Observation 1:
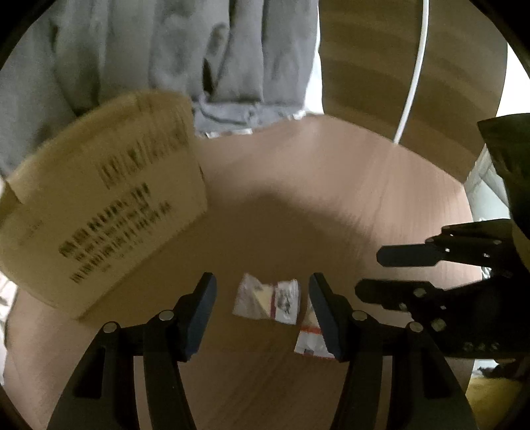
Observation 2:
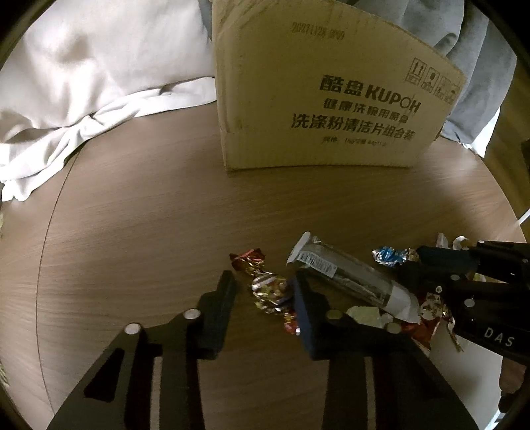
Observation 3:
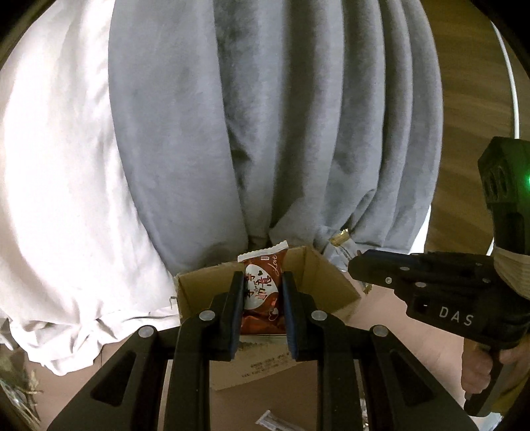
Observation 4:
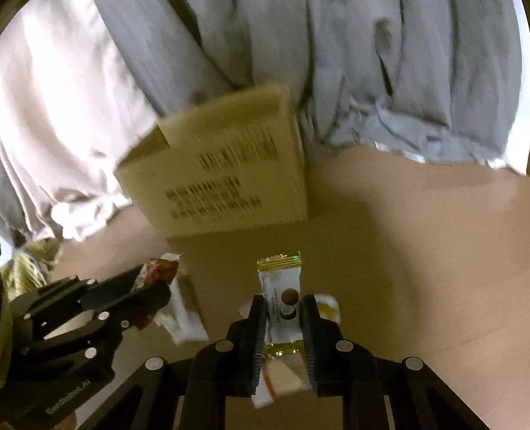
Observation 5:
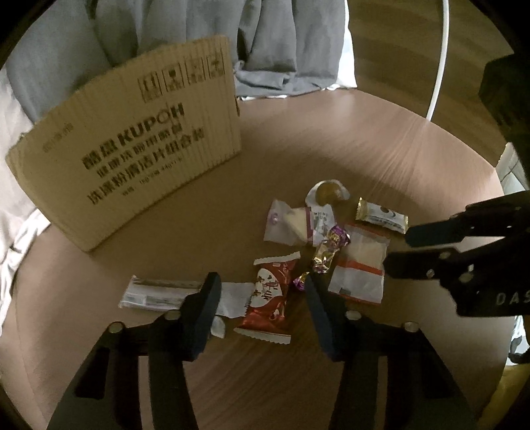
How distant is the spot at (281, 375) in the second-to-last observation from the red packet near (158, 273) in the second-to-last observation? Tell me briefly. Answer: Just about 134 mm.
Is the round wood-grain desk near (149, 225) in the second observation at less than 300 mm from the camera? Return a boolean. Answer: True
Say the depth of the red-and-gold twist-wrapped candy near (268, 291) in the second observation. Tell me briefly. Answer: 111 mm or so.
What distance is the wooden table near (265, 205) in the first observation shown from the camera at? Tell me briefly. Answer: Depth: 266 mm.
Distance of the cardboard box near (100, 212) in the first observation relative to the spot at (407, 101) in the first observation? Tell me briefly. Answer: The distance is about 616 mm.
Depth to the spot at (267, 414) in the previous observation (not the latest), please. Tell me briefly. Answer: 147 mm, roughly.
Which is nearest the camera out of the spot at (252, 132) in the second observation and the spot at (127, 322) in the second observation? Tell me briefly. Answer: The spot at (127, 322) in the second observation is closer to the camera.
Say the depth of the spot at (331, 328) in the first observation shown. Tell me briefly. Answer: The depth is 69 mm.
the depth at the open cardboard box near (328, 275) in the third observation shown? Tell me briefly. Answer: Roughly 311 mm from the viewpoint.
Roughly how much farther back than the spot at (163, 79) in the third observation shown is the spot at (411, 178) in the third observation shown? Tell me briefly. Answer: About 218 mm.
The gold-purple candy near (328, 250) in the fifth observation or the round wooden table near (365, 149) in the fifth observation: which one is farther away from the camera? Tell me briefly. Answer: The round wooden table sits farther back.
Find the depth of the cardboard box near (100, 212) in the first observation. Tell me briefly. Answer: Looks like 126 mm.
